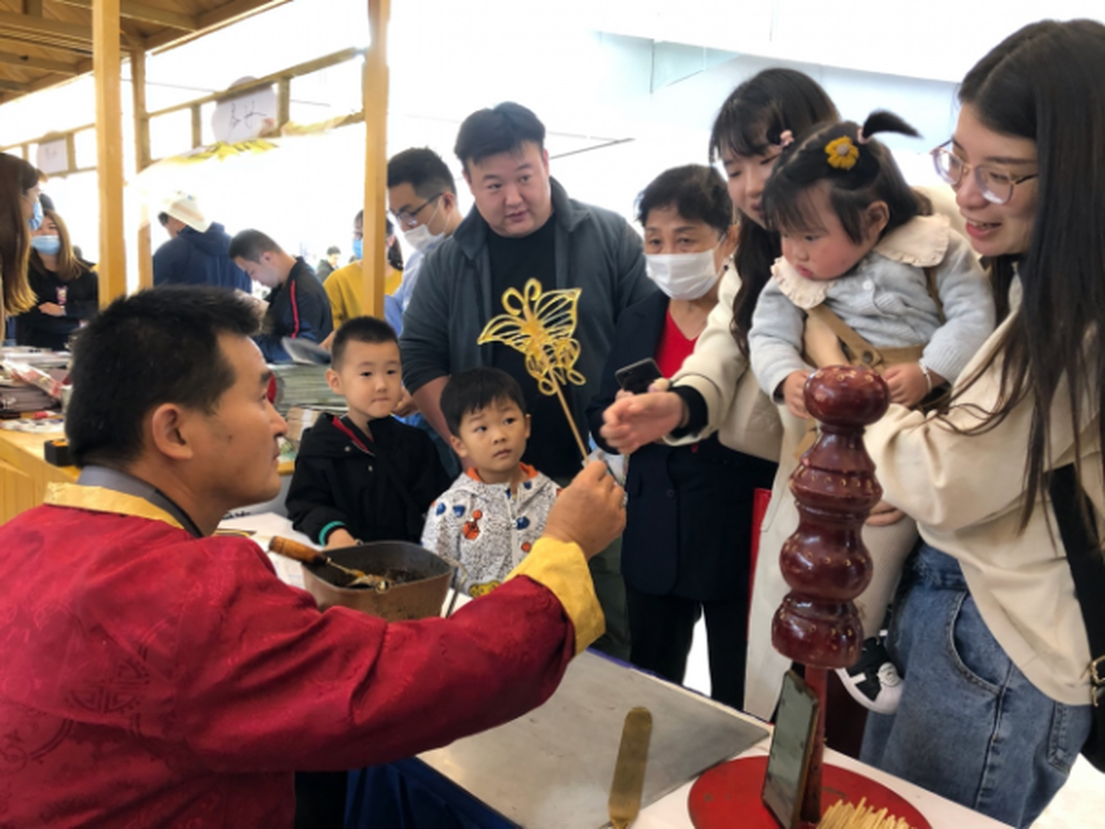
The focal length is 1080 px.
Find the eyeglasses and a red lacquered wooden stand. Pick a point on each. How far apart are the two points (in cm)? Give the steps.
Eyeglasses: pixel (982, 175), depth ≈ 121.6 cm
Red lacquered wooden stand: pixel (827, 540), depth ≈ 110.4 cm
Offset across the image ≈ 44.6 cm
Depth offset = 121.6 − 110.4 = 11.2 cm
Straight-line distance = √(offset across the image² + depth offset²) = √(44.6² + 11.2²) = 46.0 cm
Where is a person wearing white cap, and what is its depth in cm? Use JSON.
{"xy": [196, 249], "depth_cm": 457.3}
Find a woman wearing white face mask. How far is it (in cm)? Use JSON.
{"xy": [684, 478], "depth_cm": 187.9}
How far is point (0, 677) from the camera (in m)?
1.111
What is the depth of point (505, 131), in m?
2.216
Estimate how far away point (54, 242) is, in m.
4.378
